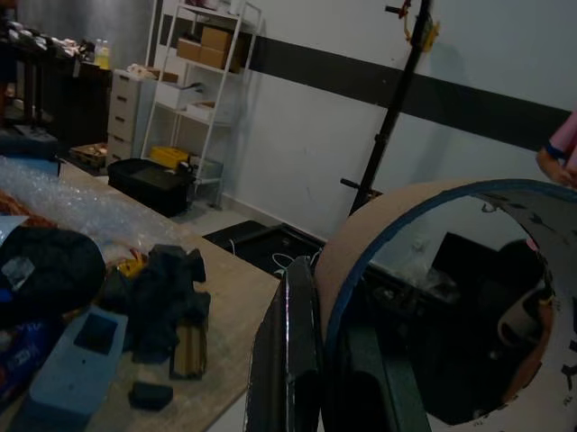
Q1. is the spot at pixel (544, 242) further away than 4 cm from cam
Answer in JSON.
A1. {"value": true}

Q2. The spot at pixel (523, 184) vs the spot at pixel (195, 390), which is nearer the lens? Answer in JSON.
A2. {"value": "spot at pixel (523, 184)"}

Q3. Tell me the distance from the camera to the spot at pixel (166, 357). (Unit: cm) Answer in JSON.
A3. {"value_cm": 37.0}

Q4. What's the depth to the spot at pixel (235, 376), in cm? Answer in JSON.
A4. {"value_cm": 38.7}

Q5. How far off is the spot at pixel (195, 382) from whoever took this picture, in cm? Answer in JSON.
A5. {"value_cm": 36.1}

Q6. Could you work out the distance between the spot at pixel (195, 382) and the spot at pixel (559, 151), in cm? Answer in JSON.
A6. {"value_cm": 174.1}

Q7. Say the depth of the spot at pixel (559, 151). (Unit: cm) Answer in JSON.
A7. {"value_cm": 153.5}

